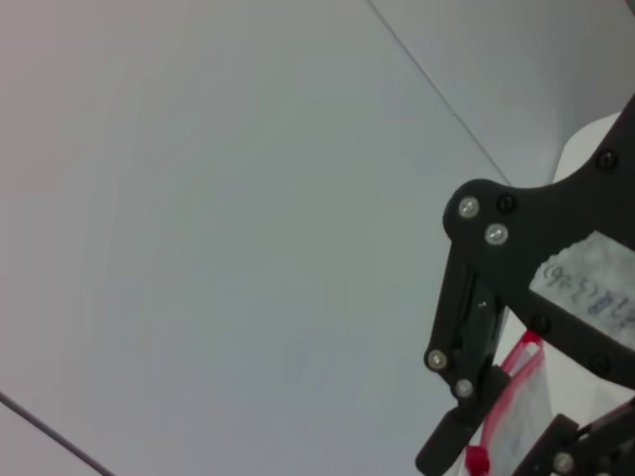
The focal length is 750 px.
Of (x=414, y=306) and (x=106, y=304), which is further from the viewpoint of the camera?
(x=414, y=306)

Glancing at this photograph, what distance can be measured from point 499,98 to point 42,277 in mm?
432

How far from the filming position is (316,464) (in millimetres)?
453

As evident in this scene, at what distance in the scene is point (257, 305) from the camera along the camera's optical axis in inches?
17.53

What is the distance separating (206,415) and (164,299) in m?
0.067

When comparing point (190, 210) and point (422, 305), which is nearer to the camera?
point (190, 210)

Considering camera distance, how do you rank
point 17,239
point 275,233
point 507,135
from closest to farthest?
point 17,239, point 275,233, point 507,135

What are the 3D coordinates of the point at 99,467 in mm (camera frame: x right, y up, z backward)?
(-105, -111, -359)

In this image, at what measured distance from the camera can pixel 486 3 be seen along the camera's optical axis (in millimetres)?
663

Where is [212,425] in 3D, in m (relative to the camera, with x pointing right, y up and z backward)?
(-0.057, -0.102, -0.407)

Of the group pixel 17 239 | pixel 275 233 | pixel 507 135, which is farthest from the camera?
pixel 507 135

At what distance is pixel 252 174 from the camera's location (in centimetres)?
46.4

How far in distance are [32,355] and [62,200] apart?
78 millimetres

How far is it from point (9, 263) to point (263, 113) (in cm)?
19.3

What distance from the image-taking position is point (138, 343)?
0.386 metres

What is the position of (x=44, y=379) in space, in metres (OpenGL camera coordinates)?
(-0.128, -0.066, -0.349)

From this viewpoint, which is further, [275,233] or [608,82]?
[608,82]

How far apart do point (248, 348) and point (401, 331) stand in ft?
0.453

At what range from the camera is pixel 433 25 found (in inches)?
24.06

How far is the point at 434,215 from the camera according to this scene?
0.585 metres

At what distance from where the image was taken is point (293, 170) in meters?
0.489

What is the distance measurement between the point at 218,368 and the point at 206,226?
3.21 inches

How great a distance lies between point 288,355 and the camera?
45.4 centimetres
